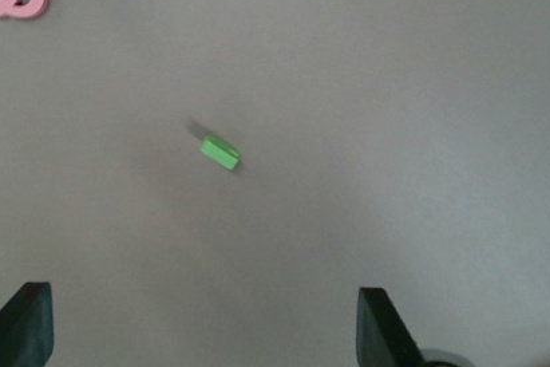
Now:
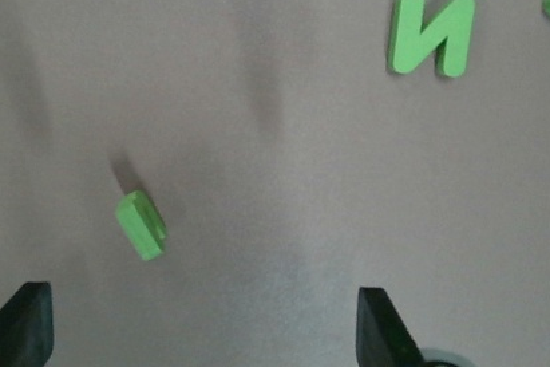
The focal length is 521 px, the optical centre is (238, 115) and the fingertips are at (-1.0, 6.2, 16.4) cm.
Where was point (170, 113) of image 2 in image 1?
[204, 82]
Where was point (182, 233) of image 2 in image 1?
[248, 147]
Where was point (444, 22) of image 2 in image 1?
out of view
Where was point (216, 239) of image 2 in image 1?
[270, 141]
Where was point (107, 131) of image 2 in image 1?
[175, 111]
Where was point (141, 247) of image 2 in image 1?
[224, 162]
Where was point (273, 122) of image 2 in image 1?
[265, 56]
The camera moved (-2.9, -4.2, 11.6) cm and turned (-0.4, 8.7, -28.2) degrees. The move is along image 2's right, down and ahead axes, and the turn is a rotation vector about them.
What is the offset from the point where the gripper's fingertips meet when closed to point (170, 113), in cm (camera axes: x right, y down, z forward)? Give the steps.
Same point in image 1: (204, 82)
Lens distortion: small
With the camera's turn undone = (204, 82) rotated by (0.4, -8.7, 28.2) degrees = (147, 46)
Parallax in y = 46 − 113 = -67 px
Pixels from centre = 46 − 115 = -69 px
Depth = (focal length × move down − pixels from centre × move ahead) ÷ parallax = (521 × (-4.2) − (-69) × 11.6) ÷ (-67) = (-2188.2 − (-800.4)) ÷ (-67) = -1387.8 ÷ (-67) = 20.7 cm
Right of the camera = (x − centre x) × depth ÷ focal length = (170 − 238) × 20.7 ÷ 521 = -2.7 cm
Down from the camera = (y − centre y) × depth ÷ focal length = (113 − 115) × 20.7 ÷ 521 = -0.1 cm
From the fingertips = (right, down, depth) − fingertips = (-2.7, -0.1, 20.7) − (-1.0, 6.2, 16.4) = (-1.7, -6.3, 4.3) cm
If I closed now, would that point be between the fingertips? no
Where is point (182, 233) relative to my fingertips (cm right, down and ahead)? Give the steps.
Same point in image 1: (248, 147)
Lens distortion: small
With the camera's turn undone = (248, 147) rotated by (0.4, -8.7, 28.2) degrees = (156, 125)
Parallax in y = 125 − 233 = -108 px
Pixels from centre = 125 − 115 = 10 px
Depth = (focal length × move down − pixels from centre × move ahead) ÷ parallax = (521 × (-4.2) − 10 × 11.6) ÷ (-108) = (-2188.2 − 116) ÷ (-108) = -2304.2 ÷ (-108) = 21.3 cm
Right of the camera = (x − centre x) × depth ÷ focal length = (182 − 238) × 21.3 ÷ 521 = -2.3 cm
Down from the camera = (y − centre y) × depth ÷ focal length = (233 − 115) × 21.3 ÷ 521 = 4.8 cm
From the fingertips = (right, down, depth) − fingertips = (-2.3, 4.8, 21.3) − (-1.0, 6.2, 16.4) = (-1.3, -1.4, 4.9) cm
If I closed now, would that point be between the fingertips? no
